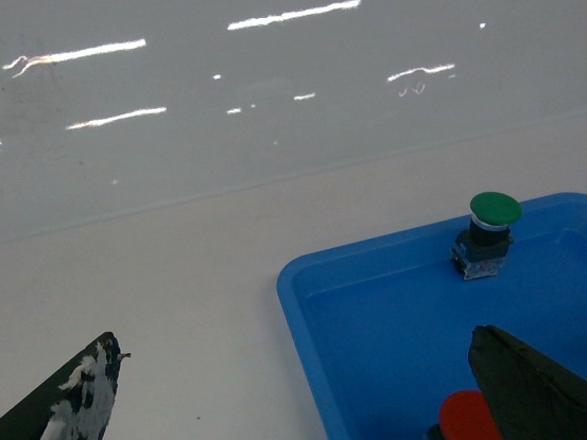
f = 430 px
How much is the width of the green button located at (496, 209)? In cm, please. 3.8cm
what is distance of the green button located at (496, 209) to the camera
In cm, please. 33.7cm
